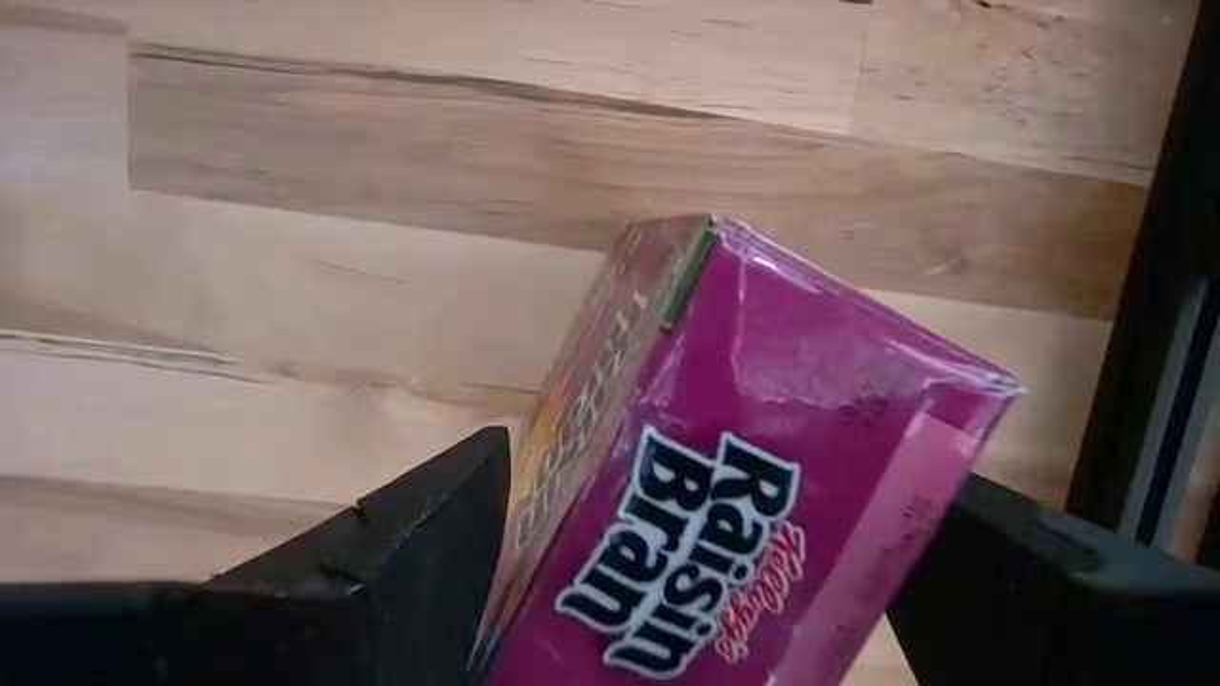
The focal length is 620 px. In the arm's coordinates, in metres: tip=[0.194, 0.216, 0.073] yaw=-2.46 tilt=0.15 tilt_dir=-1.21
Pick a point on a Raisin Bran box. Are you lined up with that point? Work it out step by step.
Raisin Bran box: at (759, 427)
Going straight down, the gripper lands at: (680, 448)
Error right in the picture ~ 0.003 m
Error up in the picture ~ 0.018 m
Picture right, in the arm's axes = (cos(yaw), sin(yaw)) = (cos(-2.46), sin(-2.46)) = (-0.777, -0.630)
Picture up, in the arm's axes = (-sin(yaw), cos(yaw)) = (0.630, -0.777)
Move = error right * picture right + error up * picture up = 0.003 * (-0.777, -0.630) + 0.018 * (0.630, -0.777) = (0.009, -0.016) m
Goal = tip + move = (0.194, 0.216) + (0.009, -0.016) = (0.203, 0.200) m
Distance to move = sqrt(0.009**2 + (-0.016)**2) = 0.018 m
Lined up (within 0.02 m)? 0.018 < 0.02, so yes
